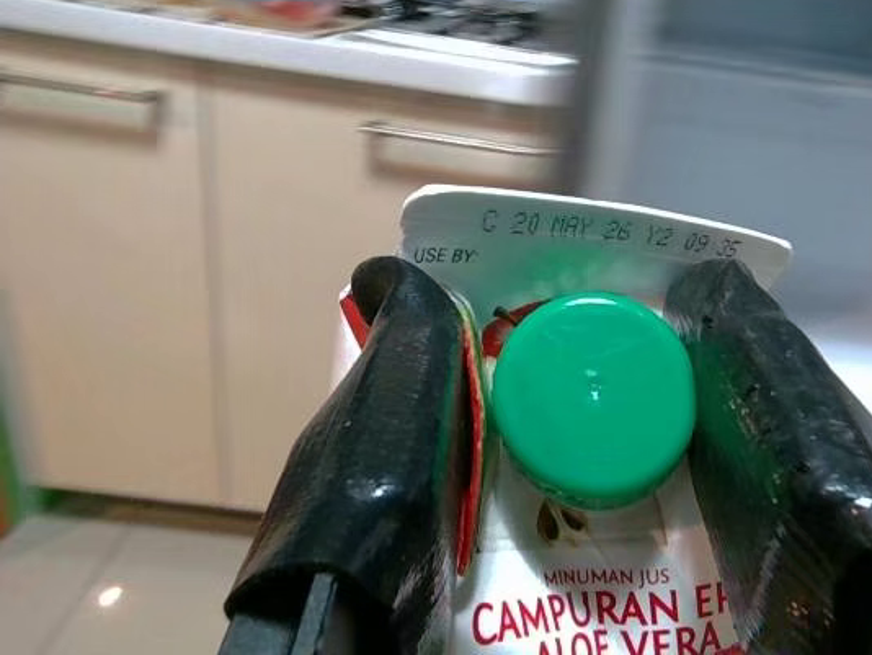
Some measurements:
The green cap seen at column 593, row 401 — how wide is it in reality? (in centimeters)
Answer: approx. 2.5 centimeters
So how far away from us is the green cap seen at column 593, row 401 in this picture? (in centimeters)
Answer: approx. 8.1 centimeters
